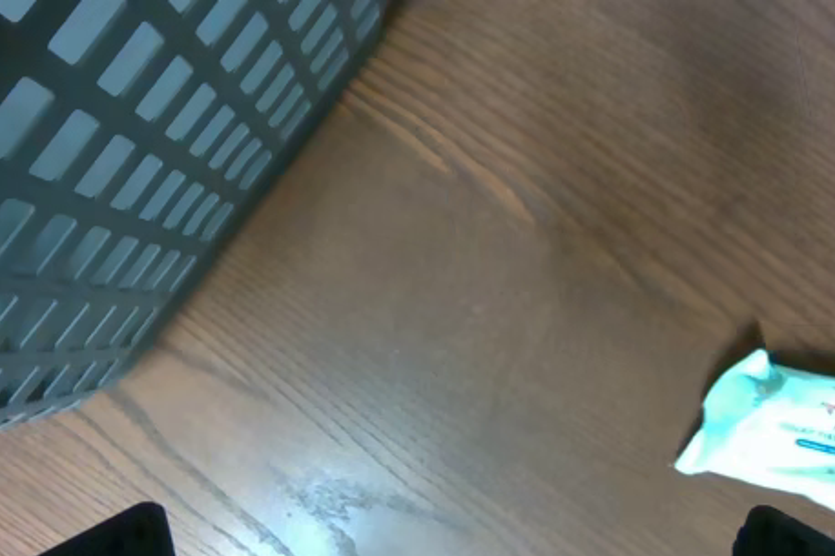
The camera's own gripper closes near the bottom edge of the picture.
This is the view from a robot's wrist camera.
Operator: How far off are the gripper fingertips from the pale teal plastic packet? Answer in a sentence.
Robot: From the end effector fingertips to the pale teal plastic packet it is 320 mm.
